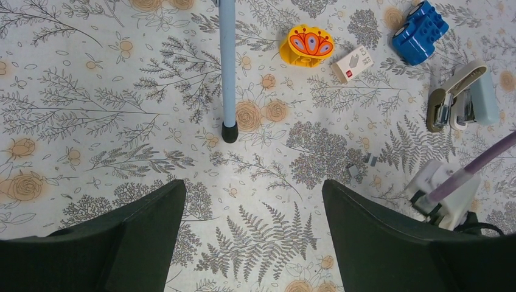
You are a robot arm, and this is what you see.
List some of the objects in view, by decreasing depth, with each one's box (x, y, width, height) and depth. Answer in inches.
- stapler: [427, 60, 67, 73]; 15.6 in
- blue toy car: [392, 1, 57, 65]; 14.7 in
- white eraser: [330, 46, 44, 38]; 14.1 in
- white plastic device: [405, 159, 76, 72]; 9.6 in
- light blue rod: [218, 0, 18, 128]; 9.5 in

